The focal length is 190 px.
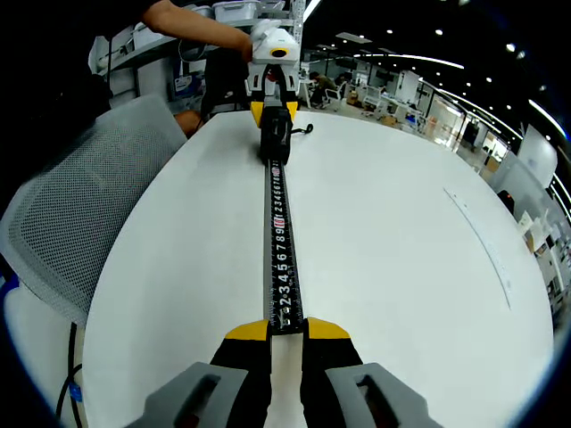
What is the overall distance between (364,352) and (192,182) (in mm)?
279

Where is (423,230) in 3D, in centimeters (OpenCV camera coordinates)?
(18.4, 0.4, 21.0)

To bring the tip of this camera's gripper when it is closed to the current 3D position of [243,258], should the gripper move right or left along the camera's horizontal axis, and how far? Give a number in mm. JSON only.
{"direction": "left", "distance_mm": 44}

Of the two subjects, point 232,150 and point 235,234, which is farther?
point 232,150

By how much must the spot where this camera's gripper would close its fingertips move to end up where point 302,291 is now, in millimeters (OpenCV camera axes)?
(8, -10, 22)

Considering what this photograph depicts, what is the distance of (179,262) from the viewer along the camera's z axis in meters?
0.15

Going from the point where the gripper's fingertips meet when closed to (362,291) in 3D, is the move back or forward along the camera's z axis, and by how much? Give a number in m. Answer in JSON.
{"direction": "forward", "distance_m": 0.024}

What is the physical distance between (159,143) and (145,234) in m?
0.25

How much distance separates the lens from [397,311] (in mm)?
136

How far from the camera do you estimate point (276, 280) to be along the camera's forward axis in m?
0.14

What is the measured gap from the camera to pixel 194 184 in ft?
0.76

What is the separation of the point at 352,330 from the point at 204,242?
15.3 cm

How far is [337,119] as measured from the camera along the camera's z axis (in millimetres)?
531

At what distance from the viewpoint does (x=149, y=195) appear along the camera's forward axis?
0.21 metres

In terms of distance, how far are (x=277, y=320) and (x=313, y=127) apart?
444mm

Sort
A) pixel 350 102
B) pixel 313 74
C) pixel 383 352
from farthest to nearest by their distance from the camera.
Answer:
1. pixel 350 102
2. pixel 313 74
3. pixel 383 352

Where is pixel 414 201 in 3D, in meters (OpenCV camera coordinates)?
(0.204, -0.043, 0.254)

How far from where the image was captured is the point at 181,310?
0.402ft

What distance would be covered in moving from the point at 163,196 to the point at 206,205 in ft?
0.24

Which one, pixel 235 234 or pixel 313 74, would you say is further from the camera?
pixel 313 74

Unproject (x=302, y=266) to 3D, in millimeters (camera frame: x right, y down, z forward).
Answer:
(13, 34, 163)

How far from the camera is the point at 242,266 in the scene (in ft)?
0.52

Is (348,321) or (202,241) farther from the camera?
(202,241)

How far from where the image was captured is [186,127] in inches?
32.69

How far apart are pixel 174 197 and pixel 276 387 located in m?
0.23

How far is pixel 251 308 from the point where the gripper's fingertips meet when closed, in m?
0.03

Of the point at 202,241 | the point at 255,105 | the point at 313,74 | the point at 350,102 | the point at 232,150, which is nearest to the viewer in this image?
the point at 202,241
